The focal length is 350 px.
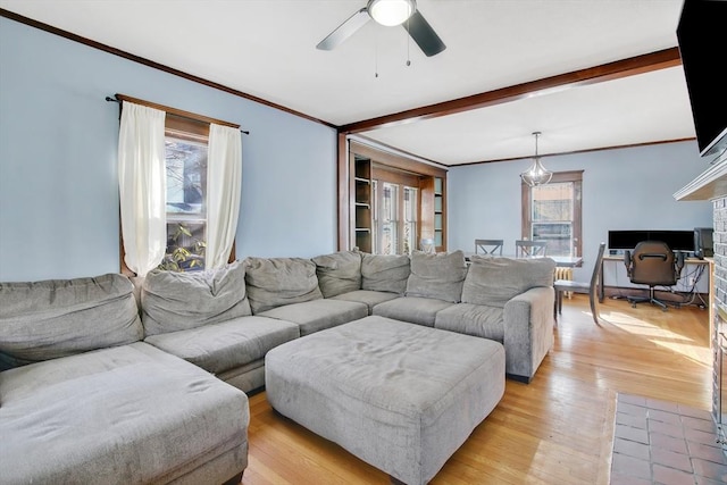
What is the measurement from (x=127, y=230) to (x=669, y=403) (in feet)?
13.0

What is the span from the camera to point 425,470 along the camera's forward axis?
1.49 metres

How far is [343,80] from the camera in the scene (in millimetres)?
3150

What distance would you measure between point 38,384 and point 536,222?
706 centimetres

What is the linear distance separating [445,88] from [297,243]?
2292 mm

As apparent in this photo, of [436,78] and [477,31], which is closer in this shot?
[477,31]

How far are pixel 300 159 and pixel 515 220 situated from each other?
463 centimetres

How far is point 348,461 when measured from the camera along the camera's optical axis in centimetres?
176

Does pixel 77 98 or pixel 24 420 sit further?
pixel 77 98

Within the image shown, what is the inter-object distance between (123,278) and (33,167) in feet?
2.92

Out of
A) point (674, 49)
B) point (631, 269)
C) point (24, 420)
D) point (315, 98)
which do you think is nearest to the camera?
point (24, 420)

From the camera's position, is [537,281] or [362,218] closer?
[537,281]

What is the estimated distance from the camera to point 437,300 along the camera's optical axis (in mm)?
3527

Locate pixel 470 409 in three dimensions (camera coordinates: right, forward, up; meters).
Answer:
(0.56, 1.81, -0.87)

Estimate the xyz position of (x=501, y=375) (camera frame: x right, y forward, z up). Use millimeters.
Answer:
(870, 2188, -838)

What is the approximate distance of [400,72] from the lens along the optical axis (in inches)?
118

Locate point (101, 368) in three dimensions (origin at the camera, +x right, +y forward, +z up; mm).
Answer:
(-1381, 1830, -665)

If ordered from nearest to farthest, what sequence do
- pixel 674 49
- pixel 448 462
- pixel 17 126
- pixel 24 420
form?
pixel 24 420
pixel 448 462
pixel 17 126
pixel 674 49

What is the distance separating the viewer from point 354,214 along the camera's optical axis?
4.97 metres

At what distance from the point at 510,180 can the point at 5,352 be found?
7.12 m

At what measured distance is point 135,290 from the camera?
2584 millimetres

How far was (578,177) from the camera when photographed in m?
6.10

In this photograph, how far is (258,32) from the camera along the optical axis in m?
2.38
